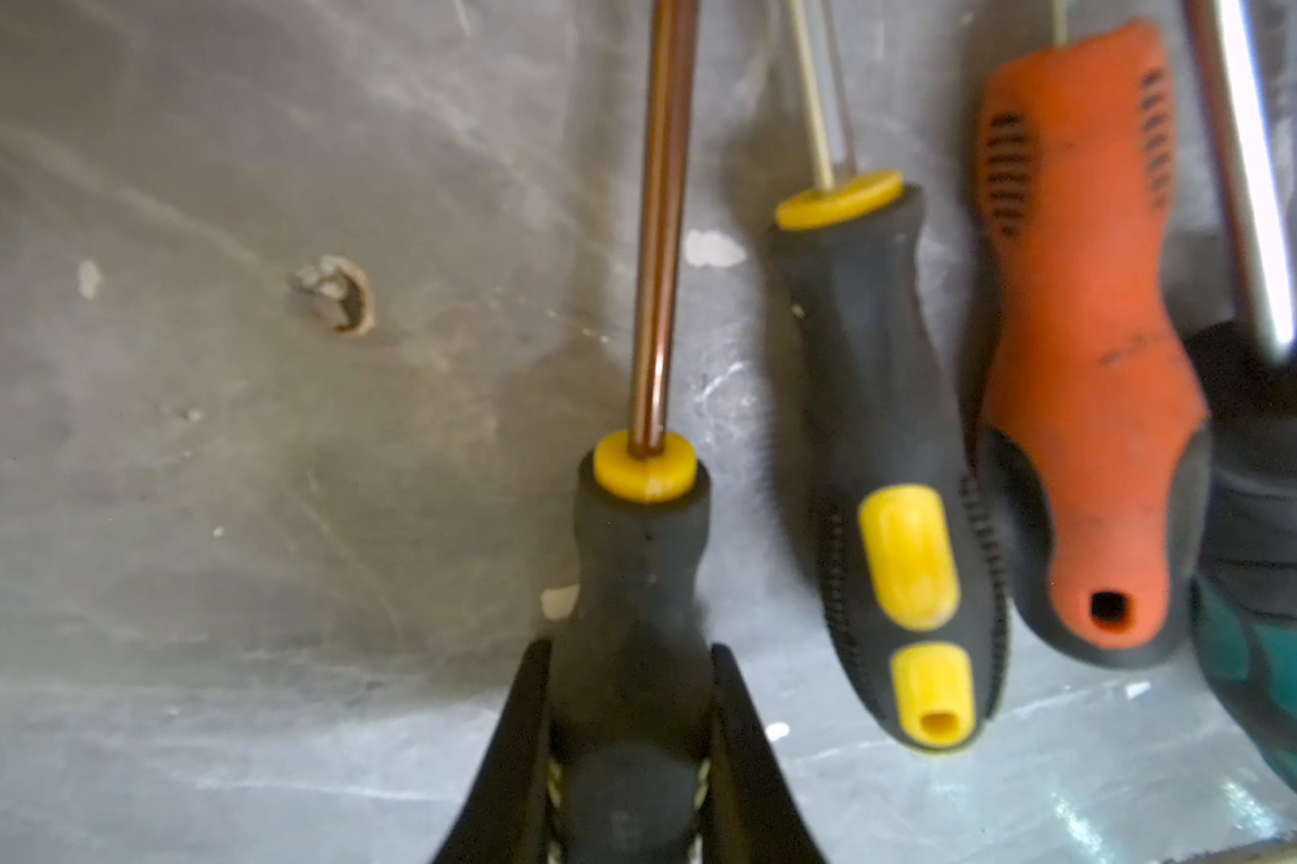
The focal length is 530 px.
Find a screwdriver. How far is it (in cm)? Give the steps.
Position in the image: (1092, 435)
Edge pixels: (1091, 38), (1095, 663)
Apparent span = √((1095 − 1091)² + (663 − 38)²) = 625 px
Physical span ≈ 8.3 cm
Distance = focal length × physical span ÷ apparent span = 530 × 8.3 ÷ 625 = 7.0 cm
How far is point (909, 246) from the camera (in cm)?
6.3
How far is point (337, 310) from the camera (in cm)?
6.9
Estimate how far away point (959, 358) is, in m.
0.083
